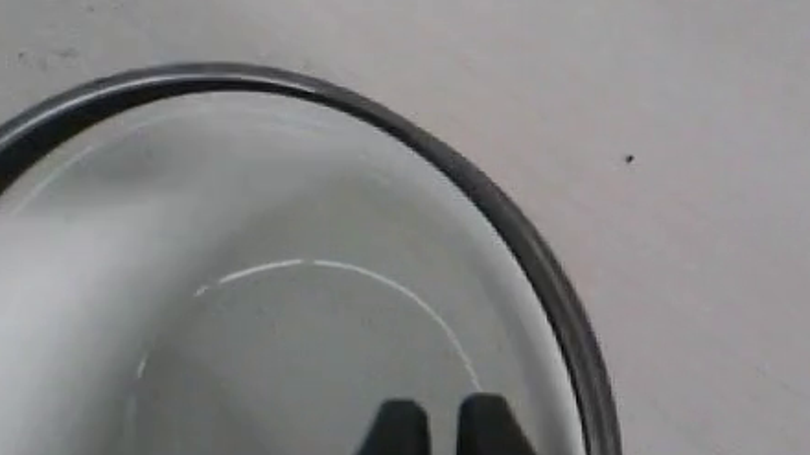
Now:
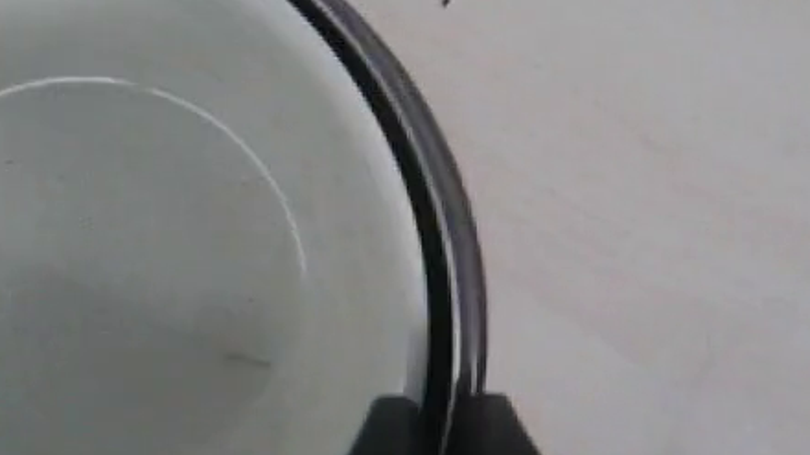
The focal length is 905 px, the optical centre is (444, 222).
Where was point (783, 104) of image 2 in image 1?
out of view
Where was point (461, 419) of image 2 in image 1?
on the gripper
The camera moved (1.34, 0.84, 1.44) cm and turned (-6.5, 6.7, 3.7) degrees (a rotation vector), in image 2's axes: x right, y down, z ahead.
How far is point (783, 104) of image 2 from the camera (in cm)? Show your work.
In image 1: out of view, so can't triangulate
Depth by eye ~ 20.1 cm
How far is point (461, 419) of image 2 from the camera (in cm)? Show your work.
In image 1: it moves with the camera, so can't triangulate
Depth by eye ~ 11.0 cm
